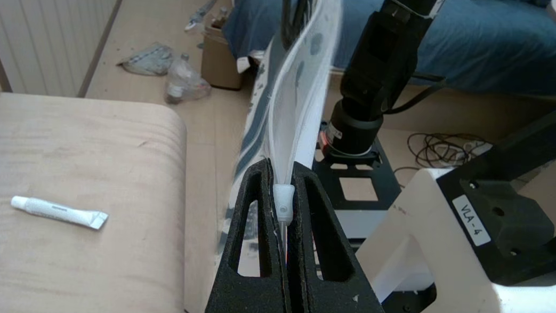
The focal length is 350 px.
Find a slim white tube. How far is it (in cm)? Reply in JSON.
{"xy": [38, 207], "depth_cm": 27.5}
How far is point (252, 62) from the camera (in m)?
1.34
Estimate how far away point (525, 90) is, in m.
1.47
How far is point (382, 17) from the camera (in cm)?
47.0
